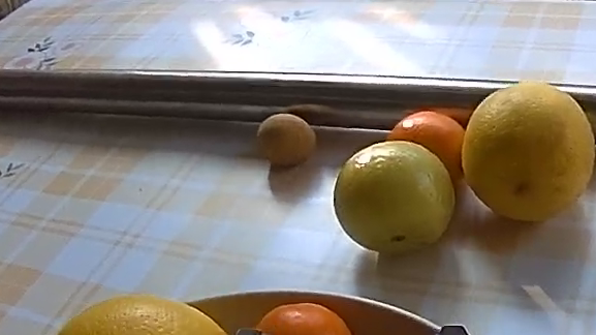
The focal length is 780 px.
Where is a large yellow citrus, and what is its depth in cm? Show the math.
Position in the image: (527, 153)
Endpoints: (512, 218), (545, 84)
Span in the image = sqrt((545 - 512)**2 + (218 - 84)**2) = 138 px
Physical span ~ 5.6 cm
Distance from the camera = focal length * physical span / span in the image = 780 * 5.6 / 138 = 31.7 cm
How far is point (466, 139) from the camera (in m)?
0.317
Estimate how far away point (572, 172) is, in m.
0.299
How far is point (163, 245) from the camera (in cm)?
35.4
